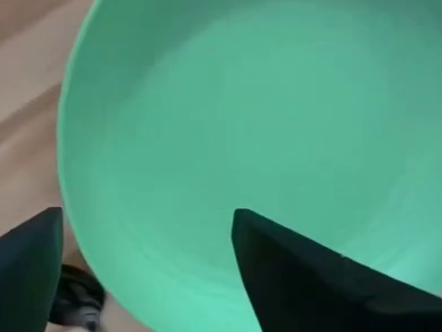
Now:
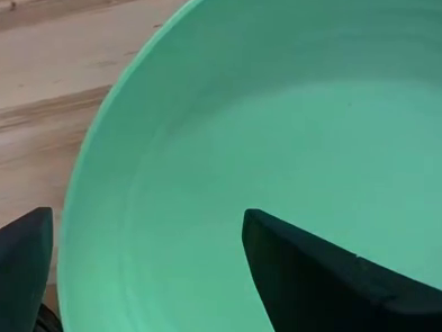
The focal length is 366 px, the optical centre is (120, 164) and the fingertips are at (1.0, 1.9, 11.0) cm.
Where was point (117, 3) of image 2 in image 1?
[40, 18]
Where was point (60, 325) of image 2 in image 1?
[93, 277]
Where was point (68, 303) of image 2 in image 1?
[93, 260]
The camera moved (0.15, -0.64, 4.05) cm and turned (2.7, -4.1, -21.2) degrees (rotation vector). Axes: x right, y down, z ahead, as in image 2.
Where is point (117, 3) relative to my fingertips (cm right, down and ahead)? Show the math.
In image 1: (40, 18)
Lens distortion: small
Without the rotation = (40, 18) rotated by (-2.7, 4.1, 21.2) degrees = (121, 25)
Disparity in y = 25 - 3 = 22 px
Pixels from centre = 25 - 164 = -139 px
Depth = (focal length · move down - pixels from centre · move ahead) / disparity = (366 · (-0.64) - (-139) · 4.05) / 22 = (-234.24 - (-562.95)) / 22 = 328.71 / 22 = 14.9 cm
Right of the camera = (x - centre x) · depth / focal length = (117 - 120) · 14.9 / 366 = -0.1 cm
Down from the camera = (y - centre y) · depth / focal length = (3 - 164) · 14.9 / 366 = -6.6 cm
From the fingertips = (right, down, depth) - fingertips = (-0.1, -6.6, 14.9) - (1.0, 1.9, 11.0) = (-1.1, -8.5, 3.9) cm
Is that point where the fingertips would close? no
